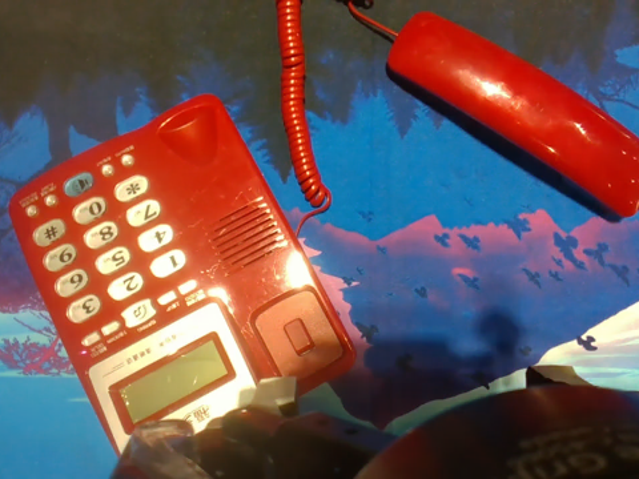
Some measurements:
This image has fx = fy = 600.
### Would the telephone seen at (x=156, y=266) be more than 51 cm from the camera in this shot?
nope

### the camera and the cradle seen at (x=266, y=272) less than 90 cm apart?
yep

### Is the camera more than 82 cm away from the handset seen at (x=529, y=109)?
nope

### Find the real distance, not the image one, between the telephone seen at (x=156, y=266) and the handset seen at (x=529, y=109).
approximately 25.7 cm

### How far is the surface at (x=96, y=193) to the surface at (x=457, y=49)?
approximately 25.2 cm

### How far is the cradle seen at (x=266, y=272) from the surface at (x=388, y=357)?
approximately 11.3 cm

